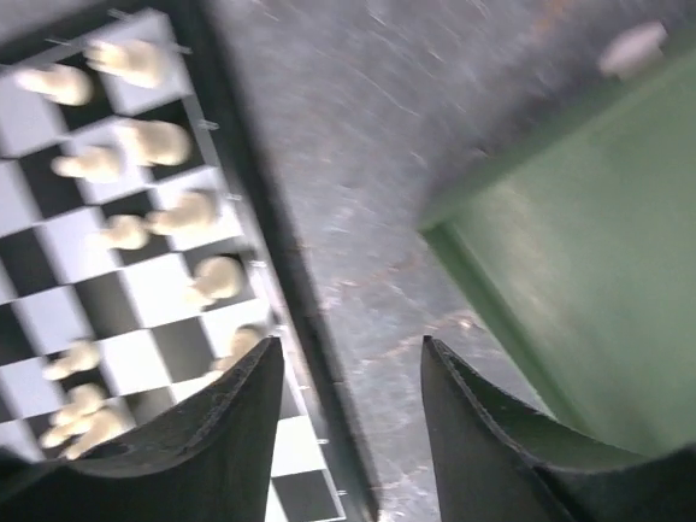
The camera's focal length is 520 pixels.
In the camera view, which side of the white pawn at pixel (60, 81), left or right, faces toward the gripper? right
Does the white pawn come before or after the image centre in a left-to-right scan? before
